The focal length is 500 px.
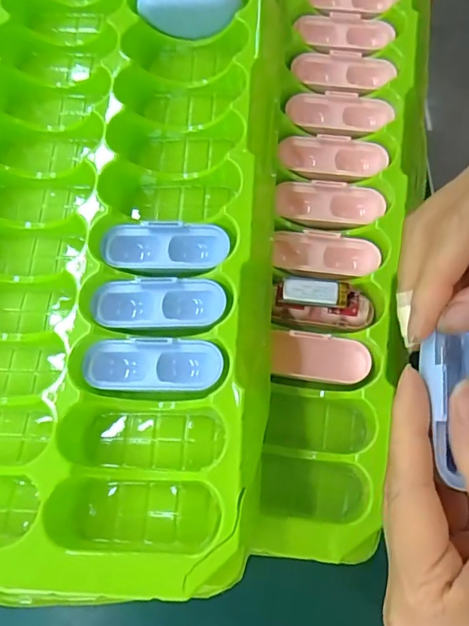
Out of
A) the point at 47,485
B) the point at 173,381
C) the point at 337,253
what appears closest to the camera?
the point at 47,485

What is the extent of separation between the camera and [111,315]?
0.810 ft

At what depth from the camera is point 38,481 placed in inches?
8.26

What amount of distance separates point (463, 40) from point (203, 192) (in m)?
1.225

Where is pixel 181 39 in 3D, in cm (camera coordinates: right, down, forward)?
(-3.2, -16.5, 30.1)

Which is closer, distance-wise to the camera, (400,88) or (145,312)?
(145,312)

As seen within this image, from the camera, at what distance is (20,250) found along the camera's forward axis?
0.907ft

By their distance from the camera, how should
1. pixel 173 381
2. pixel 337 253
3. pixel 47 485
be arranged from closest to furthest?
pixel 47 485 → pixel 173 381 → pixel 337 253

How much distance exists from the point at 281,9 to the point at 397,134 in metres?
0.108

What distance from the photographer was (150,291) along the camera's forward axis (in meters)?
0.247

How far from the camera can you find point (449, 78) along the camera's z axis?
1.173m

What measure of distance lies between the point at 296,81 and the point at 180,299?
162 millimetres

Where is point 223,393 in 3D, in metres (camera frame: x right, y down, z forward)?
(-0.005, 0.034, 0.213)

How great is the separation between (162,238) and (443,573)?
188 mm

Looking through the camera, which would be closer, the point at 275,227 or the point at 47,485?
the point at 47,485

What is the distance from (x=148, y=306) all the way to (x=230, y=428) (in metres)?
0.075

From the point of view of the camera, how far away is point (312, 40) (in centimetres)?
31.8

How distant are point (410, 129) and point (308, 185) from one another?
0.233 ft

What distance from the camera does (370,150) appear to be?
11.49 inches

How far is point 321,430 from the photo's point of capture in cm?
25.7

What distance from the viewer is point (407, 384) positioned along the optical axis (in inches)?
7.15

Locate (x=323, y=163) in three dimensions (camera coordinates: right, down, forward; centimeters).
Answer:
(5.4, -9.1, 29.9)

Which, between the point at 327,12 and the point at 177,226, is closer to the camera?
the point at 177,226
